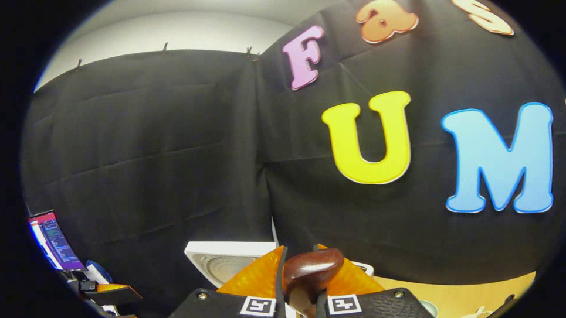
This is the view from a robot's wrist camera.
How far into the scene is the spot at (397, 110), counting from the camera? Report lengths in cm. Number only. 43.2
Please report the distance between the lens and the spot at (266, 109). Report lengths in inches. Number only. 38.1
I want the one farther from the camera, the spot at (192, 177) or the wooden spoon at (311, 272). spot at (192, 177)
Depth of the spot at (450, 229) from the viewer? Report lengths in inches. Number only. 12.2
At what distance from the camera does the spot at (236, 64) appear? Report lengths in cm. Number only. 111.0
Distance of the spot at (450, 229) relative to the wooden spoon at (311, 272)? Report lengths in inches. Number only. 20.1
